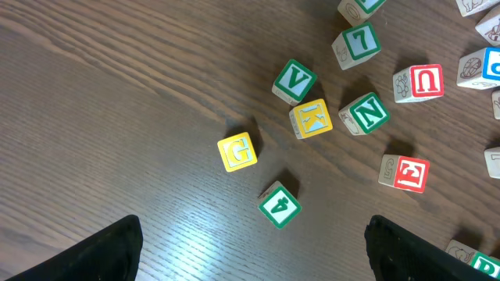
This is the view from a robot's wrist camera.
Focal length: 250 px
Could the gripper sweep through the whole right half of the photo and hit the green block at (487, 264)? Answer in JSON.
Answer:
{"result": "yes"}
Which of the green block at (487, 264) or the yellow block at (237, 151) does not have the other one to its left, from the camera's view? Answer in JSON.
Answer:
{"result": "the yellow block"}
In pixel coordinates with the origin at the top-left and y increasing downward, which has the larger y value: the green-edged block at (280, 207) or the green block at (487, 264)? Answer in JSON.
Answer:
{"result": "the green block"}
